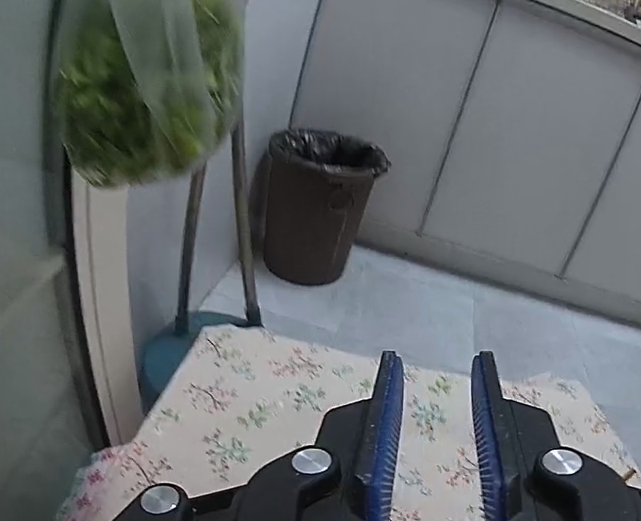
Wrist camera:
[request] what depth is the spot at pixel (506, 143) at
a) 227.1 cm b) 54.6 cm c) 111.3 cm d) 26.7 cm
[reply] c) 111.3 cm
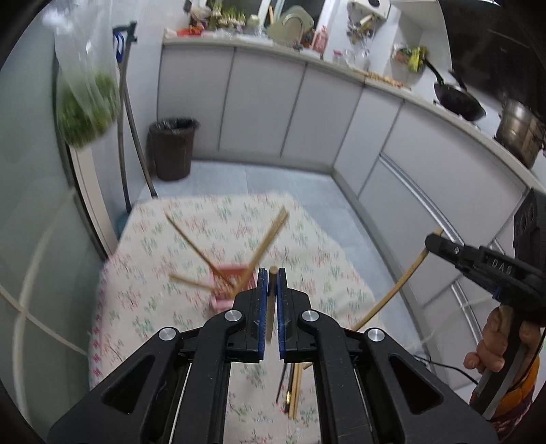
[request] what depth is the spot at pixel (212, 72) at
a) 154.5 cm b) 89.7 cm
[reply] b) 89.7 cm
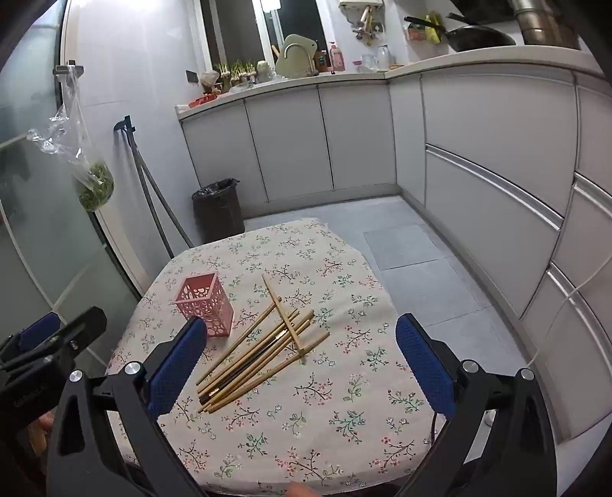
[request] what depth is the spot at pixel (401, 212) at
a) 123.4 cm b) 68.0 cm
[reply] a) 123.4 cm
